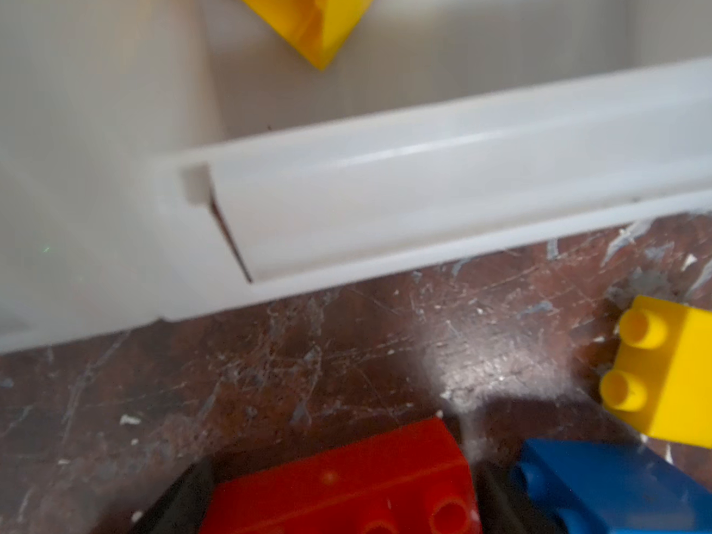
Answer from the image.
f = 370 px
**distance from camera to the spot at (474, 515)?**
about 0.08 m

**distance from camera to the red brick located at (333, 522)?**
about 0.08 m

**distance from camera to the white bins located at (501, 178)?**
about 0.05 m

